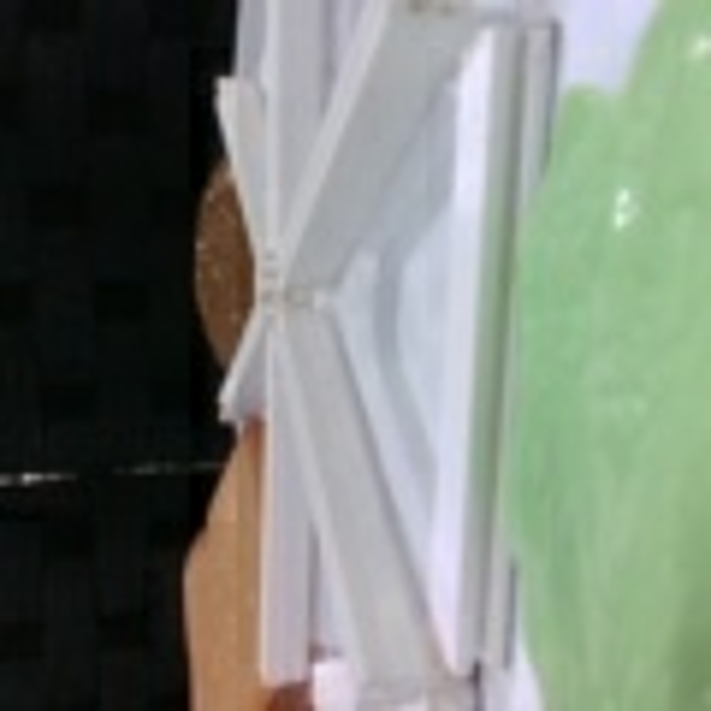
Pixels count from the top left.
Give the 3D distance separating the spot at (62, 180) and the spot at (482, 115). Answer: Approximately 51.4cm.
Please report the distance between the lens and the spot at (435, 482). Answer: Approximately 14.3cm.
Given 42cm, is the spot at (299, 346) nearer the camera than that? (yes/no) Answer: Yes.
